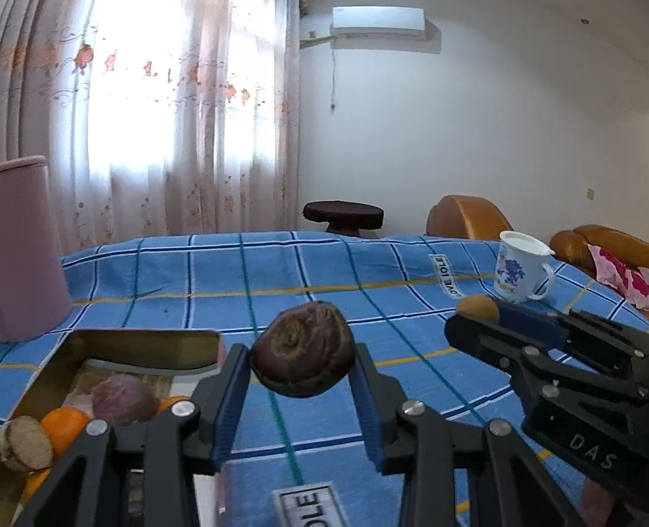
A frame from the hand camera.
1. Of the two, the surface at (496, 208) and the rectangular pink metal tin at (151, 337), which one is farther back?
surface at (496, 208)
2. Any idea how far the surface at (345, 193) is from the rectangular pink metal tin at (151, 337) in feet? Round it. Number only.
8
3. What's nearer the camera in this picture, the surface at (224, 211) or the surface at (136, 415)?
surface at (136, 415)
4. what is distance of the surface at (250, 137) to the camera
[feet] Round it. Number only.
6
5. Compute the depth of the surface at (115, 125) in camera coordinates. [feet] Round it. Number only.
3
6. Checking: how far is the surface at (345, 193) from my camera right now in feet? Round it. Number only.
8
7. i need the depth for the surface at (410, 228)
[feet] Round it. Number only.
8
